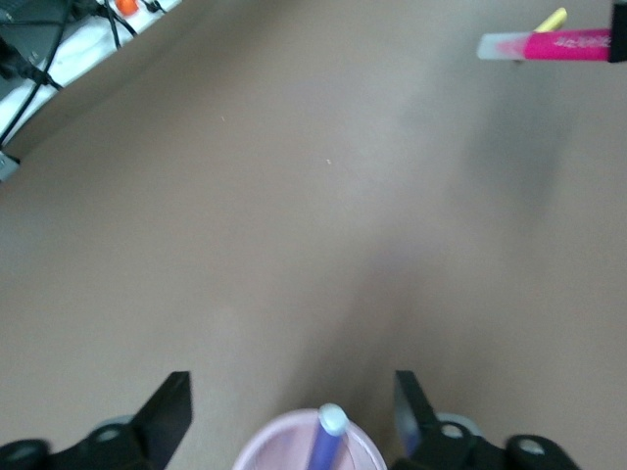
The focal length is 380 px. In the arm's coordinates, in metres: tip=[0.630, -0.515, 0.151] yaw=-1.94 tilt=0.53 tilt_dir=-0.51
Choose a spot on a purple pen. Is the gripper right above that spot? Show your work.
Purple pen: pixel (326, 443)
Going straight down, the gripper lands at: (290, 397)
Gap right in the image: about 0.018 m
Gap up in the image: about -0.027 m
Image right, in the arm's axes = (cos(yaw), sin(yaw)) = (cos(-1.94), sin(-1.94)) = (-0.361, -0.933)
Image up, in the arm's axes = (-sin(yaw), cos(yaw)) = (0.933, -0.361)
Move = gap right * image right + gap up * image up = 0.018 * (-0.361, -0.933) + (-0.027) * (0.933, -0.361) = (-0.032, -0.007) m
Target = tip + move = (0.630, -0.515) + (-0.032, -0.007) = (0.598, -0.522) m
Distance to move = sqrt((-0.032)^2 + (-0.007)^2) = 0.033 m
Lined up (within 0.02 m)? 0.033 >= 0.02, so no
